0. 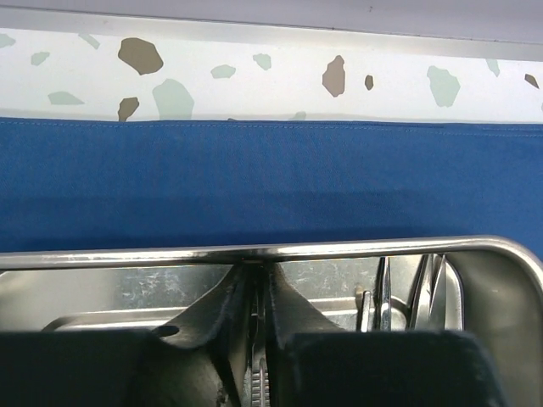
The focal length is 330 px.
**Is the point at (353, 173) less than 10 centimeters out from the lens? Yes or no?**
no

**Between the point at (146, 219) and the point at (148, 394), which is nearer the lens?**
the point at (148, 394)

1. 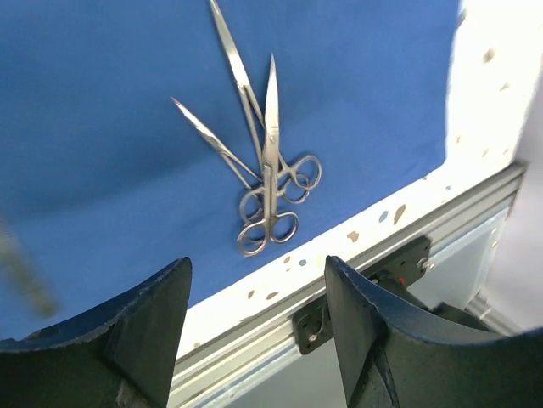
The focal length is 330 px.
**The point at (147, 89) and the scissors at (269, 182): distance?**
10.0 centimeters

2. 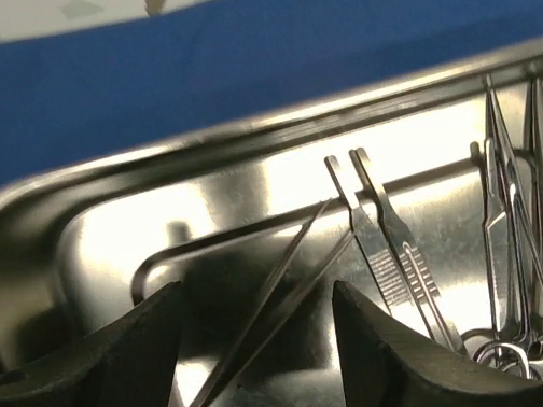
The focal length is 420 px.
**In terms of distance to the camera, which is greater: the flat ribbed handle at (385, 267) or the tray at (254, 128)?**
the flat ribbed handle

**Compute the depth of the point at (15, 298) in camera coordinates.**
13.3 centimeters

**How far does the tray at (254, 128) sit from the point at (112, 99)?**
6.6 centimeters

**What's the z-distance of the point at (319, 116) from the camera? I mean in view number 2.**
12.5 centimeters

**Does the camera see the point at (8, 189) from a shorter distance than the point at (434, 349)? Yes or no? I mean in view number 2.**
no

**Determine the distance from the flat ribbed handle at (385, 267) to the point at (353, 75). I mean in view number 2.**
7.7 centimeters

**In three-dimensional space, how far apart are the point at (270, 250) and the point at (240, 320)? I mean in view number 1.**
8.3 centimeters

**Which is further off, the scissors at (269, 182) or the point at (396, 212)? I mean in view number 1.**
the point at (396, 212)

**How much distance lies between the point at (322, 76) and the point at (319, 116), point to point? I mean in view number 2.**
4.4 centimeters

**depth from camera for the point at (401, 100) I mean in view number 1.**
26.8 centimeters

